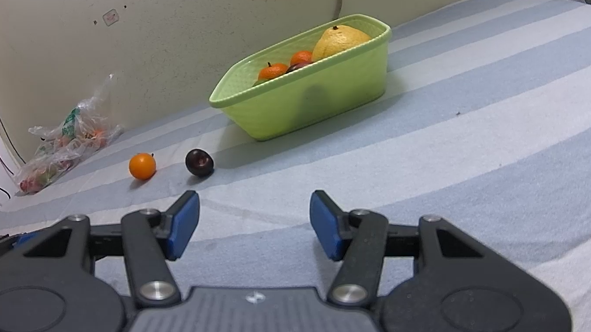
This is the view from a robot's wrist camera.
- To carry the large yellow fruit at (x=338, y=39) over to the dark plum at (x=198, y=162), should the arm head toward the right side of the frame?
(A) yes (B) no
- (B)
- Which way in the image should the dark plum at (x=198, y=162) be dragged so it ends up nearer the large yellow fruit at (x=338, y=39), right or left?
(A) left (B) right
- (B)
